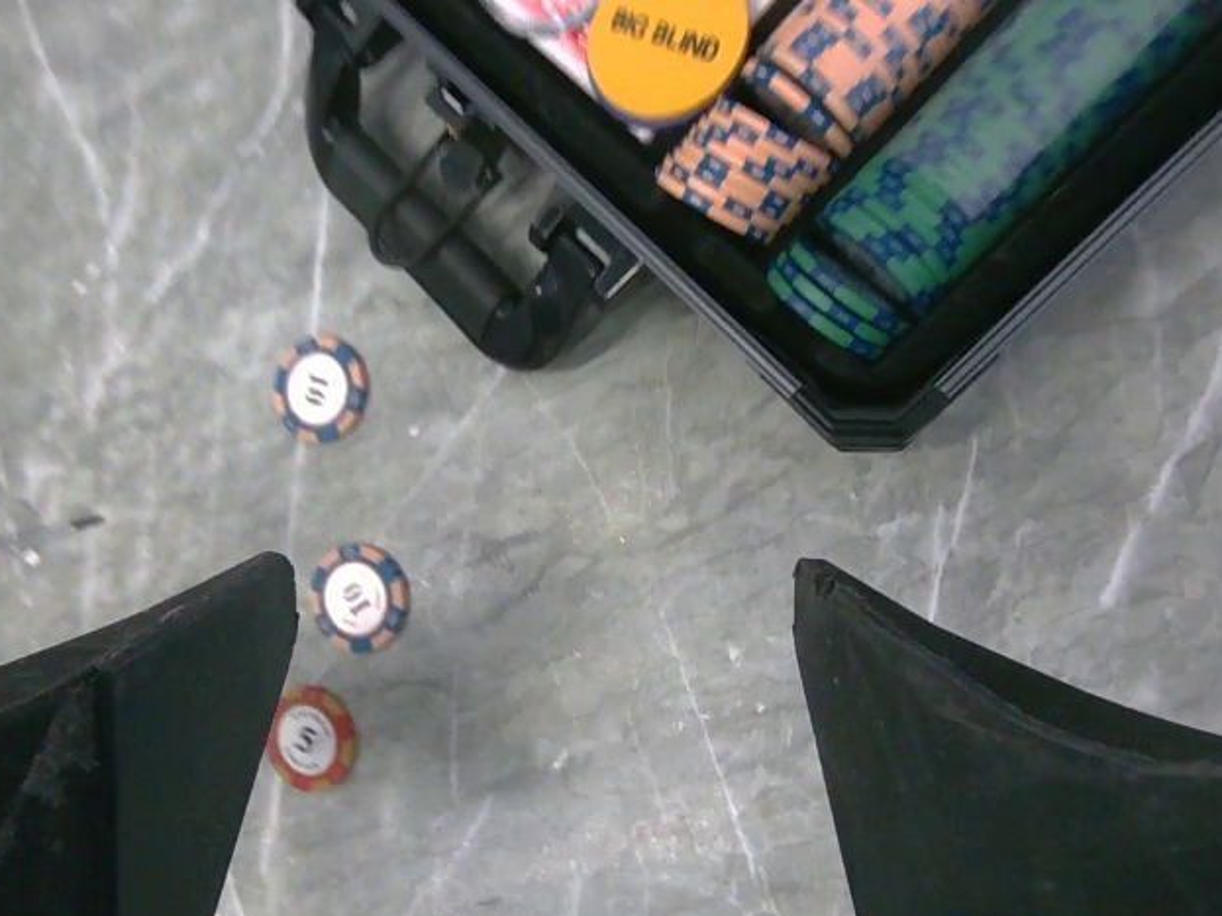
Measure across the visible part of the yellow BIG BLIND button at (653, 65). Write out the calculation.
Real size ~ 4.5 cm
Edge pixels: (589, 65), (740, 65)
Size in pixels = 740 - 589 = 151 px
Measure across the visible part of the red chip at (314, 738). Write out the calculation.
Real size ~ 4.1 cm
Edge pixels: (302, 790), (327, 689)
Size in pixels = sqrt((327 - 302)**2 + (790 - 689)**2) = 104 px
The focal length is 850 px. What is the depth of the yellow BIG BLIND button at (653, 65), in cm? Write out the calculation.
Distance = focal length * real size / size in pixels = 850 * 4.5 / 151 = 25.3 cm
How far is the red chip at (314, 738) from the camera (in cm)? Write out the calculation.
Distance = focal length * real size / size in pixels = 850 * 4.1 / 104 = 33.5 cm
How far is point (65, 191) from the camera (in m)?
0.372
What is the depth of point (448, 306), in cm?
28.8
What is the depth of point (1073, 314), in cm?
24.0
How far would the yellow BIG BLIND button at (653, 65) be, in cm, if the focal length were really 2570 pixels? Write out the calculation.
Distance = focal length * real size / size in pixels = 2570 * 4.5 / 151 = 76.6 cm
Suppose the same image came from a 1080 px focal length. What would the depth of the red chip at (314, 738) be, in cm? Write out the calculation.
Distance = focal length * real size / size in pixels = 1080 * 4.1 / 104 = 42.6 cm
